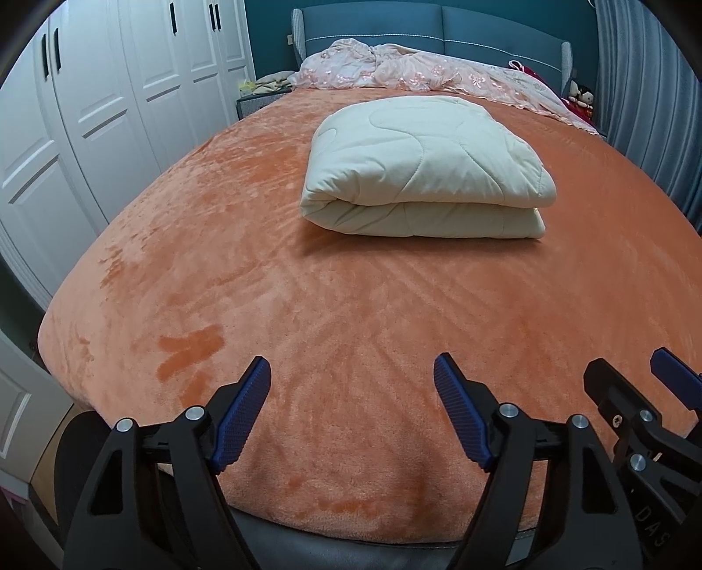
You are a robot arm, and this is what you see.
quick q: the spot at column 286, row 112 farther from cam than the orange blanket at column 351, row 329? Reply YES or NO. Answer: YES
Compute the depth of the spot at column 326, row 263 in camera coordinates. Answer in centimeters. Answer: 24.3
The spot at column 217, row 280 or the spot at column 248, row 452, farther from camera? Answer: spot at column 217, row 280
Tell me the distance from the camera to the spot at column 538, row 242. Answer in centimeters. Answer: 25.7
Please determine whether the spot at column 235, row 474 is closer to the camera than the spot at column 473, row 125. Reply YES or NO. Answer: YES
